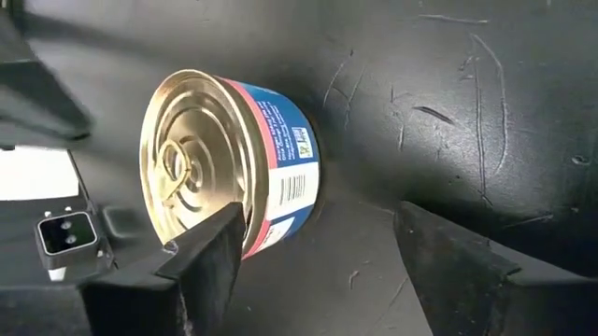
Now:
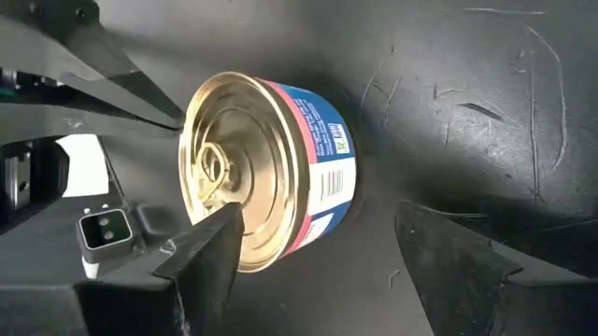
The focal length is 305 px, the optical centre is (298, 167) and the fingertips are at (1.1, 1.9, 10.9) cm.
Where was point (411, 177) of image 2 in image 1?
[370, 179]
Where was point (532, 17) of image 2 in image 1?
[478, 25]
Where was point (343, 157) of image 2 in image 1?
[305, 161]
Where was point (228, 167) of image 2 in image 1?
[189, 167]
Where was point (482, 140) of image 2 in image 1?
[435, 142]
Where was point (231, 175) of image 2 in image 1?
[192, 174]
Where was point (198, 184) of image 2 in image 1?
[159, 183]
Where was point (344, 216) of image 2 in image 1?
[306, 219]
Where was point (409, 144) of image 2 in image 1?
[368, 146]
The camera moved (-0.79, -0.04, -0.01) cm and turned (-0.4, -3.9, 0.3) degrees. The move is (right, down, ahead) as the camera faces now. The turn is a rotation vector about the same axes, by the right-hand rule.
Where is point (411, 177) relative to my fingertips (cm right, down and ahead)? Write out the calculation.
Match in image 1: (370, 179)
Lens distortion: small
Without the rotation = (370, 179) rotated by (0.4, 3.9, -0.3) degrees = (392, 177)
Shift in x = 392 - 411 = -19 px
Pixels from centre = 392 - 298 = 94 px
Depth = (focal length * move right - pixels from centre * move ahead) / shift = (305 * (-0.79) - 94 * (-0.01)) / (-19) = (-240.95 - (-0.94)) / (-19) = -240.01 / (-19) = 12.6 cm
Right of the camera = (x - centre x) * depth / focal length = (411 - 298) * 12.6 / 305 = 4.7 cm
Down from the camera = (y - centre y) * depth / focal length = (177 - 167) * 12.6 / 305 = 0.4 cm
Offset = (right, down, depth) - fingertips = (4.7, 0.4, 12.6) - (1.1, 1.9, 10.9) = (3.6, -1.5, 1.7) cm
If I closed now, would that point be between the fingertips? no
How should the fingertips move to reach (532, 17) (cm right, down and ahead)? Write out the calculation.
Match in image 1: (478, 25)
Lens distortion: small
Without the rotation = (478, 25) rotated by (0.4, 3.9, -0.3) degrees = (507, 15)
Shift in x = 507 - 532 = -25 px
Pixels from centre = 507 - 298 = 209 px
Depth = (focal length * move right - pixels from centre * move ahead) / shift = (305 * (-0.79) - 209 * (-0.01)) / (-25) = (-240.95 - (-2.09)) / (-25) = -238.86 / (-25) = 9.6 cm
Right of the camera = (x - centre x) * depth / focal length = (532 - 298) * 9.6 / 305 = 7.4 cm
Down from the camera = (y - centre y) * depth / focal length = (17 - 167) * 9.6 / 305 = -4.7 cm
Offset = (right, down, depth) - fingertips = (7.4, -4.7, 9.6) - (1.1, 1.9, 10.9) = (6.3, -6.6, -1.3) cm
If I closed now, would that point be between the fingertips? no
